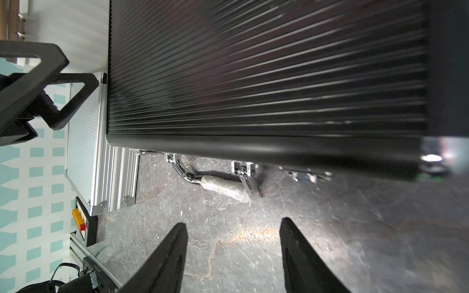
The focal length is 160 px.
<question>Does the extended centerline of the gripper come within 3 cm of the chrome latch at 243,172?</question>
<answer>yep</answer>
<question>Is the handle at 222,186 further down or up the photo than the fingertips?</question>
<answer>The handle at 222,186 is further up in the photo.</answer>
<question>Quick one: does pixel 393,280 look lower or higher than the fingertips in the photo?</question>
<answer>In the photo, pixel 393,280 appears lower than the fingertips.</answer>
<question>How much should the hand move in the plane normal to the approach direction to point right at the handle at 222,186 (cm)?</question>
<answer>Move 1.0 cm to the left and 2.5 cm down.</answer>
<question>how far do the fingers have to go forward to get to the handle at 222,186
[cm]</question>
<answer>It's 6.9 cm.</answer>
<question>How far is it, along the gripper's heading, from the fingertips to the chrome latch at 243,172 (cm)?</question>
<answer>About 6.8 cm.</answer>
